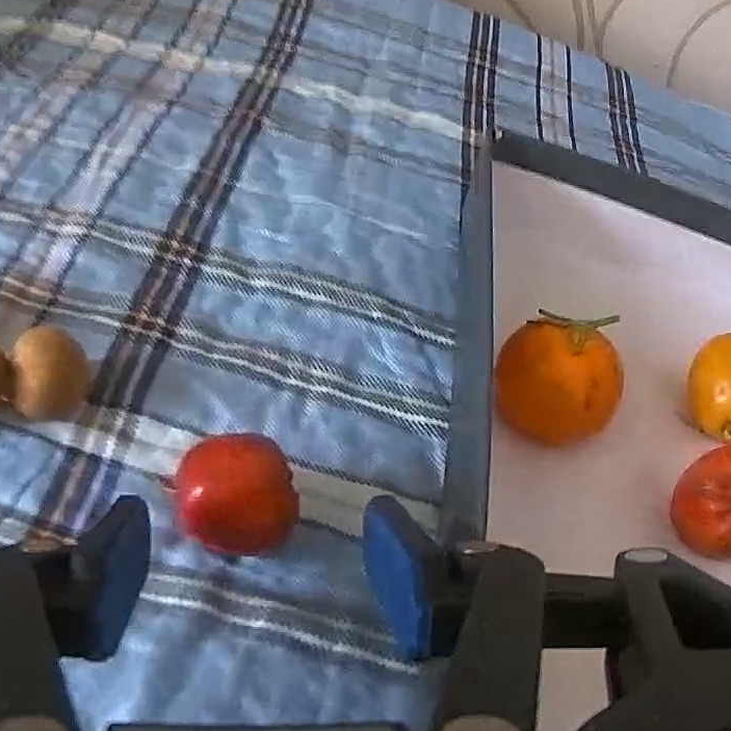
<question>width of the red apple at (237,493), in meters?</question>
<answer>I'd put it at 0.029 meters.</answer>
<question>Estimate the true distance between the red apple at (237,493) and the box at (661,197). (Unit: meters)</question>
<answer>Approximately 0.210 meters.</answer>
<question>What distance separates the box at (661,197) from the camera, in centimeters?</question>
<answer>Somewhere near 27.0 centimeters.</answer>
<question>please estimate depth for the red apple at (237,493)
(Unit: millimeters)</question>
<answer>About 170 millimeters.</answer>
